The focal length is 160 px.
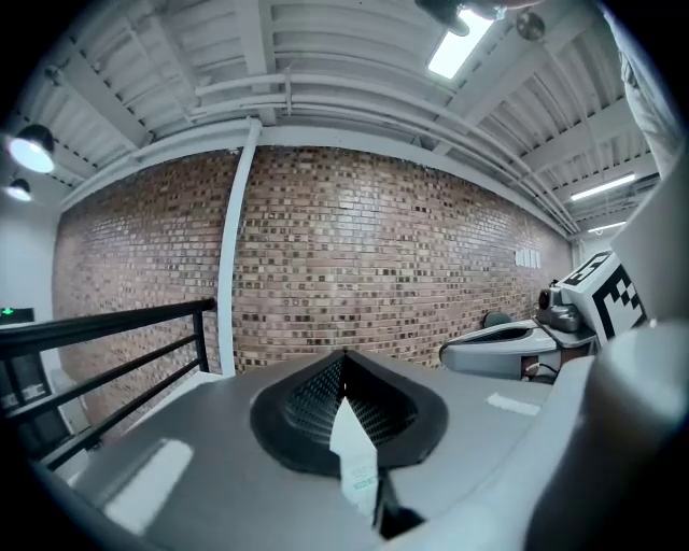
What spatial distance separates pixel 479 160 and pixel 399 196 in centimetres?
163.3

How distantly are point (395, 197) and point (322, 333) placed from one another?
132.3 cm

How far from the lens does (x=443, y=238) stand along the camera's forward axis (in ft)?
4.698

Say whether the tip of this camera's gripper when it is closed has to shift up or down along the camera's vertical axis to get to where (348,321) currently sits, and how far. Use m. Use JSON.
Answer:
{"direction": "down", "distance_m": 0.323}

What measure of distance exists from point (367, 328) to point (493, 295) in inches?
64.13

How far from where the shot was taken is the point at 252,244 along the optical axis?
1137 mm

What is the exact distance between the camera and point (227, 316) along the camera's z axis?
94.4 cm

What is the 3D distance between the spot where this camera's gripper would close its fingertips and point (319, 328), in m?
1.163

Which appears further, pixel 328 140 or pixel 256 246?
pixel 328 140

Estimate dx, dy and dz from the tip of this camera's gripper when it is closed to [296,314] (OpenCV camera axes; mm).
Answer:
(-371, 260, 1058)

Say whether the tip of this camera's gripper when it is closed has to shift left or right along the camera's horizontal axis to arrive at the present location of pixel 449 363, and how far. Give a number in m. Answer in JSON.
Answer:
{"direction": "right", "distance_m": 0.092}

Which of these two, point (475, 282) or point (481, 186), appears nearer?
point (475, 282)

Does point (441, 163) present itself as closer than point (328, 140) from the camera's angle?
No

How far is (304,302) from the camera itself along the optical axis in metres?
1.184

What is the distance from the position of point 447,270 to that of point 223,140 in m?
2.540

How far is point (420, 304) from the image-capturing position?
134.8 cm

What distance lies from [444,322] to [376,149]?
181.4 centimetres

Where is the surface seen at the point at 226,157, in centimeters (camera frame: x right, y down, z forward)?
(-109.7, -107.0, 111.7)

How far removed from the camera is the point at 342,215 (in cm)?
127.3

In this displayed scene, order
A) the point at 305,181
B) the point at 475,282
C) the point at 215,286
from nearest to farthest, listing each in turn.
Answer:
the point at 215,286
the point at 305,181
the point at 475,282

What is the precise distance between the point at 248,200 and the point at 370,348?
1.568 metres

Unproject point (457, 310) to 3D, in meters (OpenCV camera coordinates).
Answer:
(1.117, 0.376, 1.419)

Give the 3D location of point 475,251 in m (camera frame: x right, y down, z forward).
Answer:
(1.436, -0.240, 1.509)

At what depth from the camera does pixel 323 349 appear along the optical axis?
1187 mm

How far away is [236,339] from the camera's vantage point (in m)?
1.071

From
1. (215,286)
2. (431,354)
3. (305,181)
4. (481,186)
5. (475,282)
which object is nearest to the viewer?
(215,286)

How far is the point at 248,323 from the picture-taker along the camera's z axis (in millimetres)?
1097
